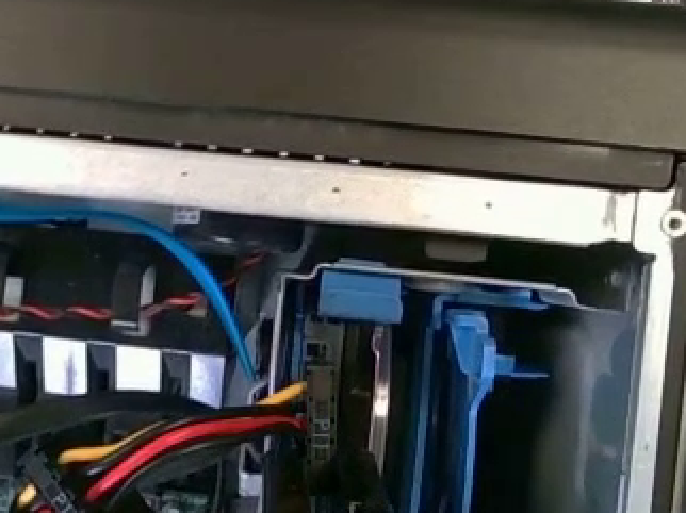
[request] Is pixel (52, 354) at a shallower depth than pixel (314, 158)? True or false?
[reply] false
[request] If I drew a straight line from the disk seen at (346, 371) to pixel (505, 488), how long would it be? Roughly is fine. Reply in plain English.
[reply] Estimated: 7 cm.
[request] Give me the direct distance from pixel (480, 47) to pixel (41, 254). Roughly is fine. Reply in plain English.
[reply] Roughly 13 cm.
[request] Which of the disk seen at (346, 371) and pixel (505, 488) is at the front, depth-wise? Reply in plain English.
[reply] The disk seen at (346, 371) is nearer the lens.
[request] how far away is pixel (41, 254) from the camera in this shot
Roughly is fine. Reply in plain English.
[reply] 22 cm, roughly.
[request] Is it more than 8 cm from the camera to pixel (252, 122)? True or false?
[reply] true
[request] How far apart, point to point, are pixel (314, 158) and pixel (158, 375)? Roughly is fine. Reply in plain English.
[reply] Best guess: 10 cm.
